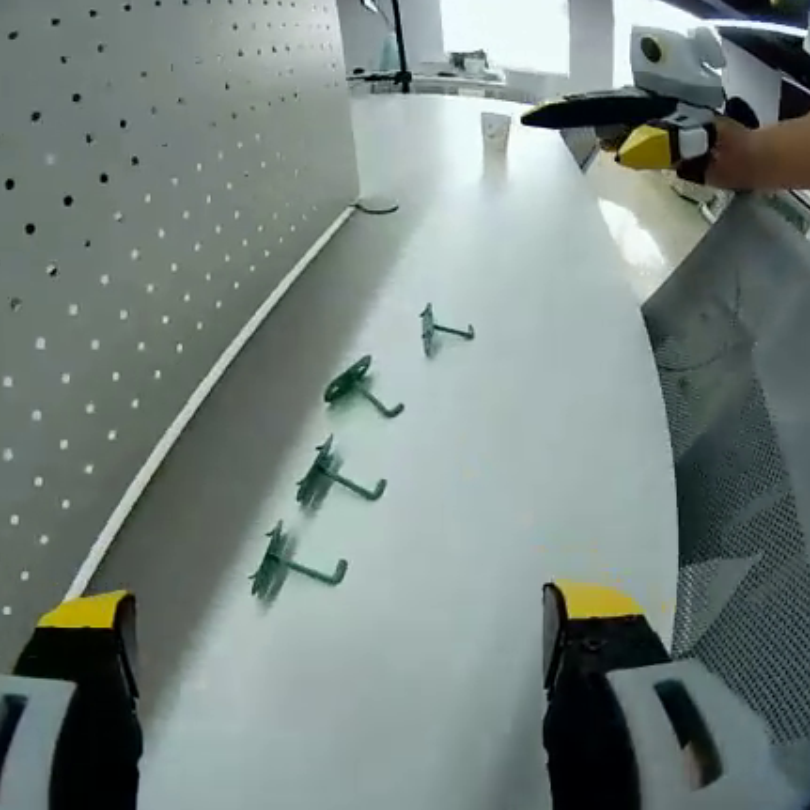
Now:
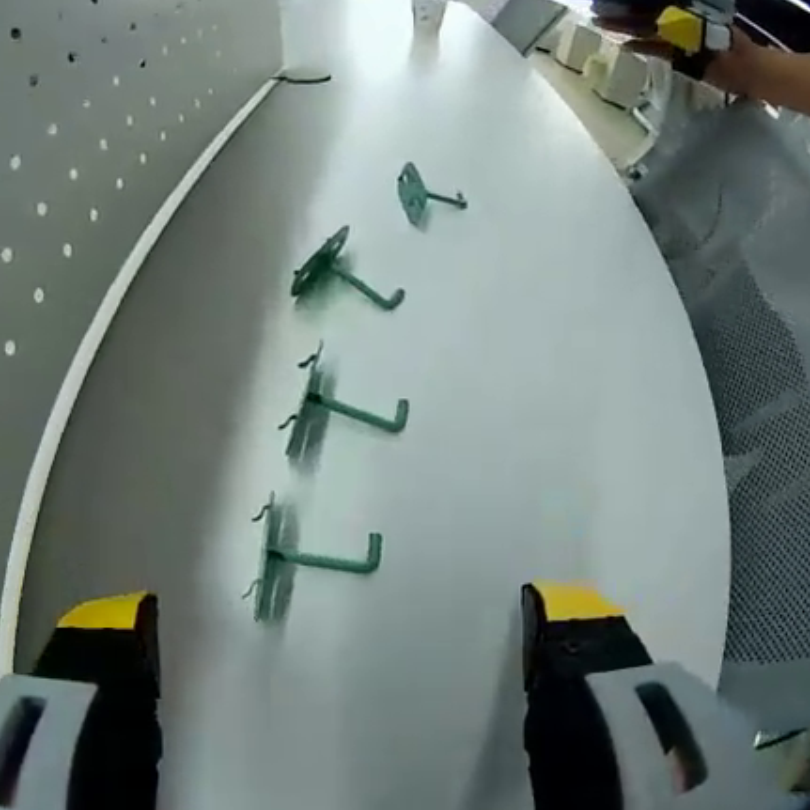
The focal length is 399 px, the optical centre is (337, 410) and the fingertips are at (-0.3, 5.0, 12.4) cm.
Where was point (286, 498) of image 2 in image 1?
[291, 530]
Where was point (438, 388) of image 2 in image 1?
[414, 475]
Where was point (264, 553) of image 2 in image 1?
[266, 555]
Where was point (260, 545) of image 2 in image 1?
[265, 550]
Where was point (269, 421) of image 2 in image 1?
[292, 483]
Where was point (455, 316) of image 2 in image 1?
[441, 426]
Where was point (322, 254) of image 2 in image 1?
[349, 374]
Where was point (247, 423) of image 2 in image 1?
[273, 492]
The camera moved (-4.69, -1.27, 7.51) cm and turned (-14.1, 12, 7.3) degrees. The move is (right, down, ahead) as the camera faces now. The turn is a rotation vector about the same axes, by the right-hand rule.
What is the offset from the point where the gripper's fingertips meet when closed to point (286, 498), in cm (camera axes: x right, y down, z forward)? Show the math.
Match in image 1: (291, 530)
Lens distortion: small
With the camera's turn undone = (291, 530) rotated by (14.1, -12, -7.3) degrees = (217, 441)
Parallax in x = 217 - 286 = -69 px
Pixels from centre = 217 - 337 = -120 px
Depth = (focal length × move right - pixels from centre × move ahead) / parallax = (399 × (-4.69) - (-120) × 7.51) / (-69) = (-1871.31 - (-901.2)) / (-69) = -970.11 / (-69) = 14.1 cm
Right of the camera = (x - centre x) × depth / focal length = (286 - 337) × 14.1 / 399 = -1.8 cm
Down from the camera = (y - centre y) × depth / focal length = (498 - 410) × 14.1 / 399 = 3.1 cm
From the fingertips = (right, down, depth) - fingertips = (-1.8, 3.1, 14.1) - (-0.3, 5.0, 12.4) = (-1.5, -1.9, 1.7) cm
Between the fingers? no
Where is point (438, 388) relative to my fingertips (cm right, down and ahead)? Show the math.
Match in image 1: (414, 475)
Lens distortion: small
With the camera's turn undone = (414, 475) rotated by (14.1, -12, -7.3) degrees = (330, 371)
Parallax in x = 330 - 438 = -108 px
Pixels from centre = 330 - 337 = -7 px
Depth = (focal length × move right - pixels from centre × move ahead) / parallax = (399 × (-4.69) - (-7) × 7.51) / (-108) = (-1871.31 - (-52.57)) / (-108) = -1818.74 / (-108) = 16.8 cm
Right of the camera = (x - centre x) × depth / focal length = (438 - 337) × 16.8 / 399 = 4.3 cm
Down from the camera = (y - centre y) × depth / focal length = (388 - 410) × 16.8 / 399 = -0.9 cm
From the fingertips = (right, down, depth) - fingertips = (4.3, -0.9, 16.8) - (-0.3, 5.0, 12.4) = (4.6, -5.9, 4.4) cm
Between the fingers? no
